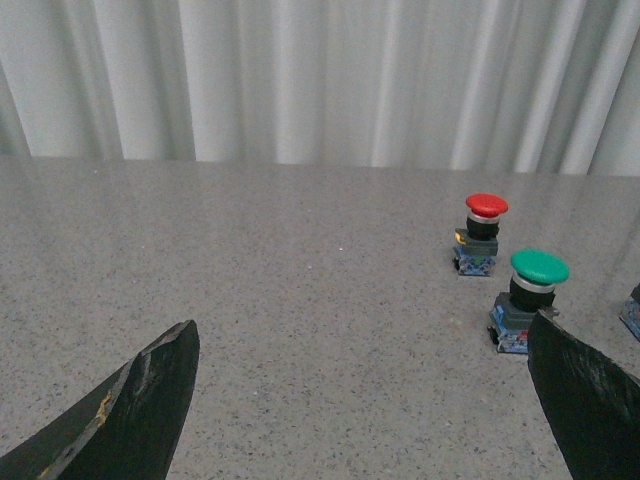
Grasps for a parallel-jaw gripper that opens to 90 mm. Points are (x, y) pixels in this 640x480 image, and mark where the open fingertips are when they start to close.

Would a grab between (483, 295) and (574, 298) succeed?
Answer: Yes

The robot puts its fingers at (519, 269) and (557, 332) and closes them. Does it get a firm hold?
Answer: Yes

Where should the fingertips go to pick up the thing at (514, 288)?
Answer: [[487, 282], [573, 311]]

